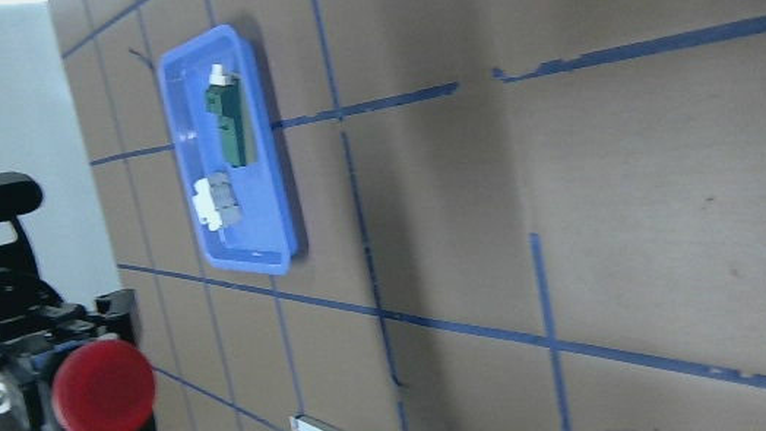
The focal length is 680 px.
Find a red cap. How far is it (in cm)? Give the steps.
Location: (103, 383)
Edge pixels: (53, 392), (154, 392)
Span in the image = 154 - 53 = 101 px
Real span ≈ 4.8 cm
Distance = focal length · real span / span in the image = 680 · 4.8 / 101 = 32.3 cm
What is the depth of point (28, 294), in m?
0.42
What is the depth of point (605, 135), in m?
0.51
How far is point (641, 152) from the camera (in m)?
0.49
